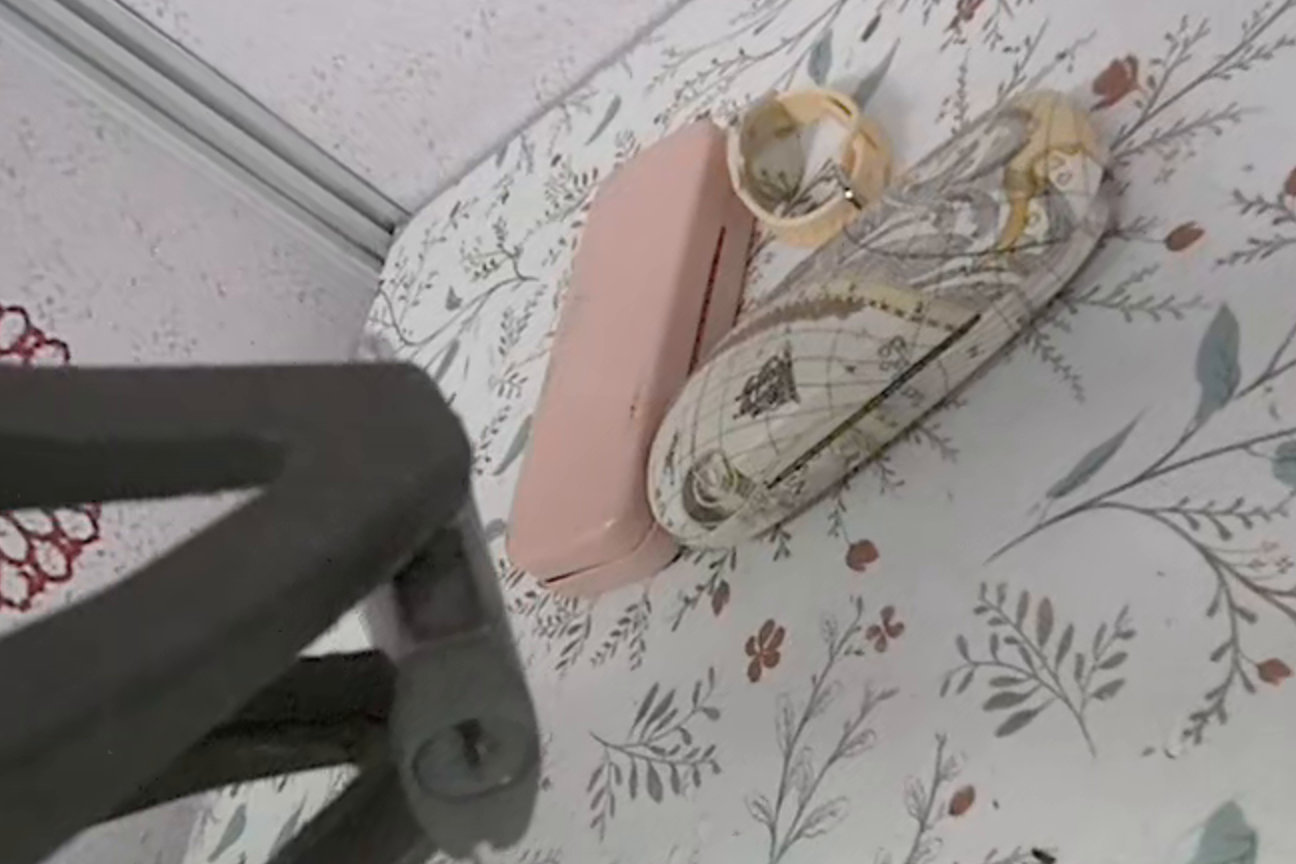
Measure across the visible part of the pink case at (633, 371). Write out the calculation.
Real size ≈ 16.7 cm
Opposite edges: (576, 594), (698, 122)
Apparent size = √((698 - 576)² + (594 - 122)²) = 488 px
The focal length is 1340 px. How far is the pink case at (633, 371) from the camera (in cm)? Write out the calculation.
Distance from the camera = focal length × real size / apparent size = 1340 × 16.7 / 488 = 45.9 cm
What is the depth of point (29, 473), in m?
0.113
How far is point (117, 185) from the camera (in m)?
0.779
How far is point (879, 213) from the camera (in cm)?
36.5
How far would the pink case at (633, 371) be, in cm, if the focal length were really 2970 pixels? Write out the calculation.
Distance from the camera = focal length × real size / apparent size = 2970 × 16.7 / 488 = 101.6 cm
